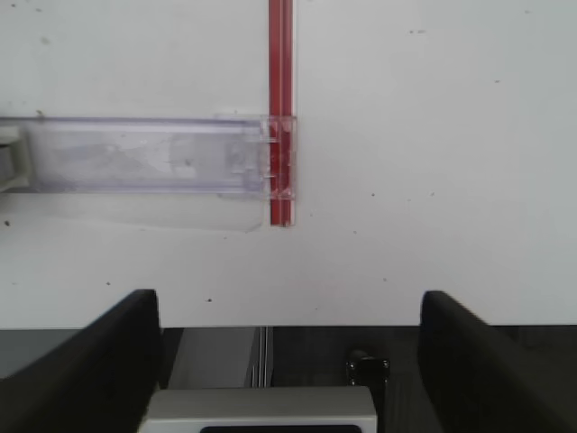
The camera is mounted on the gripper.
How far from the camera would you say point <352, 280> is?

0.225 metres

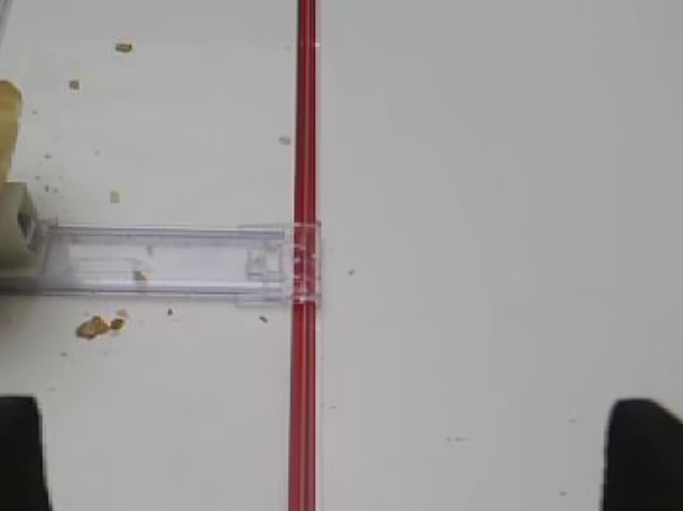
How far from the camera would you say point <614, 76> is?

0.484 metres

